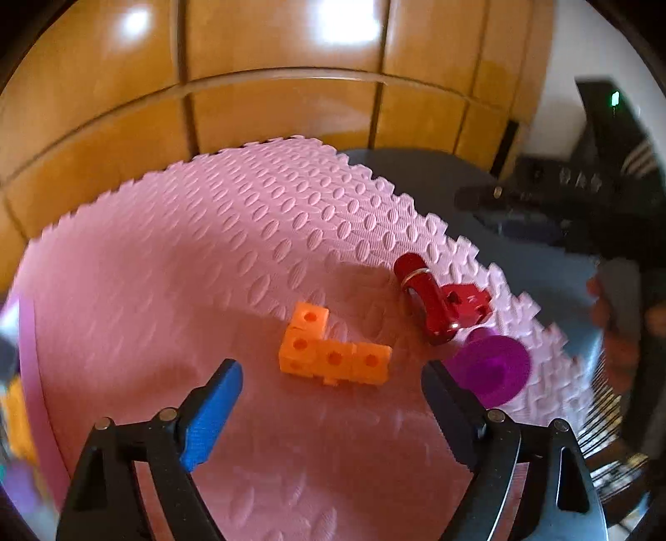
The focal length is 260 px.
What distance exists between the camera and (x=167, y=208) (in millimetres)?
243

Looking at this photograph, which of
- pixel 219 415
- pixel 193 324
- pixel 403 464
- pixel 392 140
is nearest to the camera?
pixel 219 415

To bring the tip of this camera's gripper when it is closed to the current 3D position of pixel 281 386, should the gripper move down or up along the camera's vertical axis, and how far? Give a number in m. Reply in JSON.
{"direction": "down", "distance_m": 0.021}

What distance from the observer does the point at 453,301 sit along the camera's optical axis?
0.566 feet

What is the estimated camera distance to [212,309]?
16.8 centimetres

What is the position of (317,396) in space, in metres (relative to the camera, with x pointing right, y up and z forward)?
(-0.008, -0.060, 0.138)

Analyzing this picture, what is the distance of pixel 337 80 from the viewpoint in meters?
0.37

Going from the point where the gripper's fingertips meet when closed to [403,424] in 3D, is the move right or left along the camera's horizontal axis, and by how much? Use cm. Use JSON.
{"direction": "right", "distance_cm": 4.2}

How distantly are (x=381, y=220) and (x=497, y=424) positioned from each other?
225 mm

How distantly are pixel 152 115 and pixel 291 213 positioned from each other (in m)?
0.30

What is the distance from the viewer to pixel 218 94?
0.943ft

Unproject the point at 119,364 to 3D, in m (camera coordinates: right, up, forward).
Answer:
(-0.149, -0.052, 0.128)

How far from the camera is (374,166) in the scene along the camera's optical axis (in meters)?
0.41

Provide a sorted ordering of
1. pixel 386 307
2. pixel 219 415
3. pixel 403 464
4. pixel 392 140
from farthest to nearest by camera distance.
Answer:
pixel 392 140, pixel 386 307, pixel 403 464, pixel 219 415

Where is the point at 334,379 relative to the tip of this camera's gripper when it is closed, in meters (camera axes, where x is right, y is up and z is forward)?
(0.002, -0.014, 0.005)

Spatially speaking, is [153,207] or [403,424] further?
[153,207]

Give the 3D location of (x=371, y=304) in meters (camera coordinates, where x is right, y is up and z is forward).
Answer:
(0.029, -0.010, 0.183)

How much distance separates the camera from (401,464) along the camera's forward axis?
11.3cm

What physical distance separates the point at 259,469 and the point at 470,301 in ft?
0.58

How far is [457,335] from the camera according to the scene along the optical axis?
0.17 metres

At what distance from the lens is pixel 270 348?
15.5cm

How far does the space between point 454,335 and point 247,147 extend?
0.41 m

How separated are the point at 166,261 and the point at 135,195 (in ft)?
0.60

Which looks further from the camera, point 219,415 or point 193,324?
point 193,324

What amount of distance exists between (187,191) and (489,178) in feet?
2.00

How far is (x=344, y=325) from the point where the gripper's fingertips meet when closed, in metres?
0.04

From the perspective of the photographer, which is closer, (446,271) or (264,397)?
(264,397)
